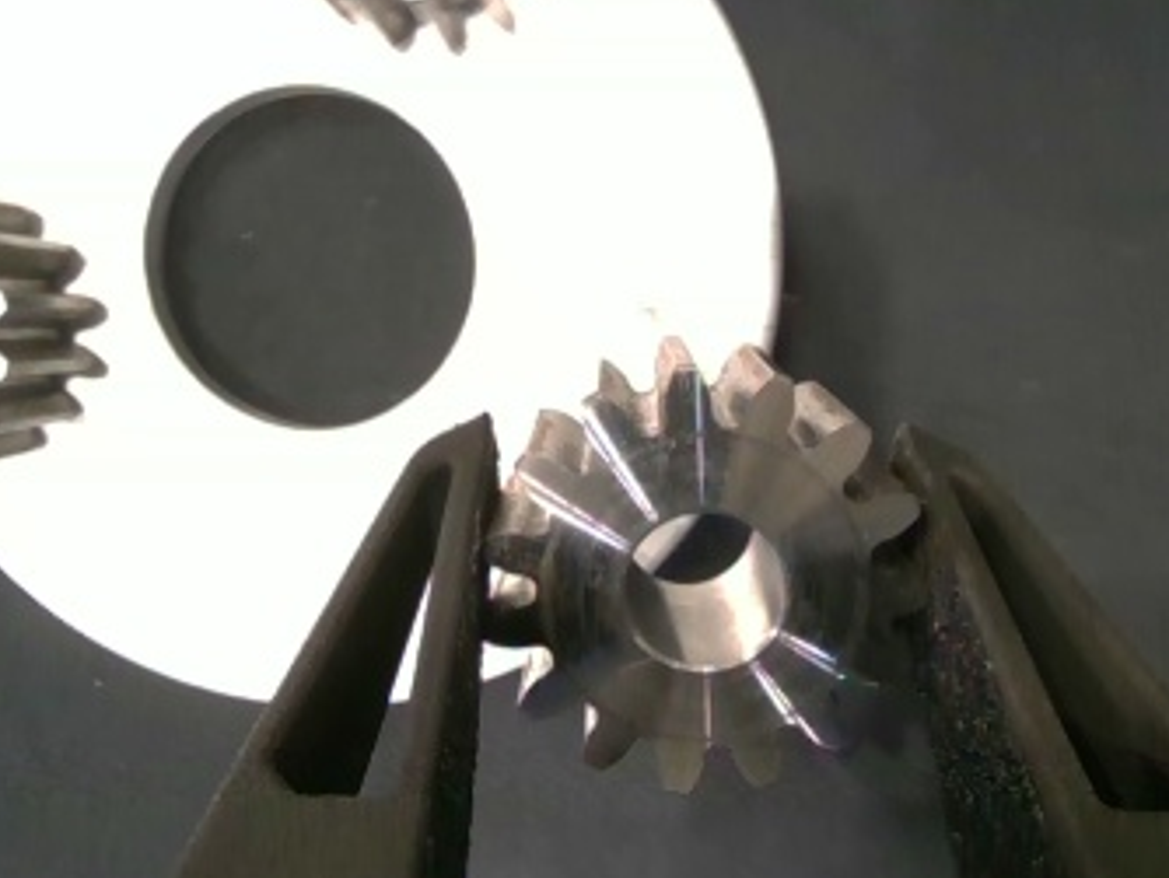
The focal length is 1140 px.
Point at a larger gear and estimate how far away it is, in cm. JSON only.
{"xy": [729, 613], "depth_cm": 11.1}
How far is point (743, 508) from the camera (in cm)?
10.3
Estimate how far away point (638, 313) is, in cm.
17.2
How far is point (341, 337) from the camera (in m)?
0.178
